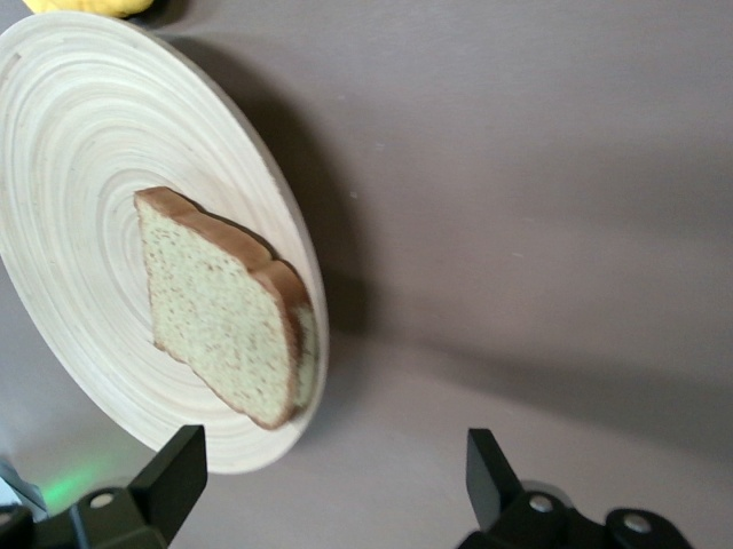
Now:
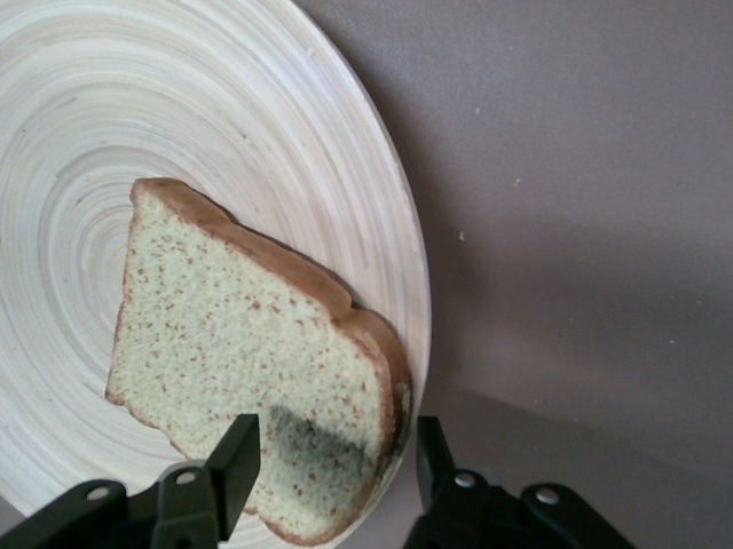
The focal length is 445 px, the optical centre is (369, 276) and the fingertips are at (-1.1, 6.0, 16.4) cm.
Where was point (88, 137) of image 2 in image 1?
[108, 166]
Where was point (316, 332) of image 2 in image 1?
[241, 280]
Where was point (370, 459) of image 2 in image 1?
[286, 362]
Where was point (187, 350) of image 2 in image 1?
[186, 305]
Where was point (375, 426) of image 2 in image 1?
[283, 339]
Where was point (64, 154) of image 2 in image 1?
[98, 181]
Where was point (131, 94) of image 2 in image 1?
[123, 132]
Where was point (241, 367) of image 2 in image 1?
[213, 311]
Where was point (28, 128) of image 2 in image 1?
[74, 167]
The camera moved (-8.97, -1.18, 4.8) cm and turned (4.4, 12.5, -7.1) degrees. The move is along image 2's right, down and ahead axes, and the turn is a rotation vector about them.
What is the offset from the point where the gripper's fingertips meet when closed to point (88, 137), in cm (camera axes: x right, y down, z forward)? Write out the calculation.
Match in image 1: (108, 166)
Lens distortion: small
Without the rotation = (108, 166) rotated by (-4.4, -12.5, 7.1) degrees = (-19, 144)
Shift in x = -19 - 88 = -107 px
Pixels from centre = -19 - 369 = -388 px
Depth = (focal length · move right - pixels from centre · move ahead) / shift = (445 · (-8.97) - (-388) · 4.8) / (-107) = (-3991.65 - (-1862.4)) / (-107) = -2129.25 / (-107) = 19.9 cm
Right of the camera ≈ -12.7 cm
Down from the camera ≈ -6.3 cm
From the fingertips = (right, down, depth) - fingertips = (-12.7, -6.3, 19.9) - (-1.1, 6.0, 16.4) = (-11.6, -12.3, 3.5) cm
Between the fingers? no
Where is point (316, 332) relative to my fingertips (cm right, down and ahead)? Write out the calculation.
Match in image 1: (241, 280)
Lens distortion: small
Without the rotation = (241, 280) rotated by (-4.4, -12.5, 7.1) degrees = (125, 292)
Shift in x = 125 - 316 = -191 px
Pixels from centre = 125 - 369 = -244 px
Depth = (focal length · move right - pixels from centre · move ahead) / shift = (445 · (-8.97) - (-244) · 4.8) / (-191) = (-3991.65 - (-1171.2)) / (-191) = -2820.45 / (-191) = 14.8 cm
Right of the camera = (x - centre x) · depth / focal length = (316 - 369) · 14.8 / 445 = -1.8 cm
Down from the camera = (y - centre y) · depth / focal length = (332 - 276) · 14.8 / 445 = 1.9 cm
From the fingertips = (right, down, depth) - fingertips = (-1.8, 1.9, 14.8) - (-1.1, 6.0, 16.4) = (-0.7, -4.1, -1.6) cm
Between the fingers? no
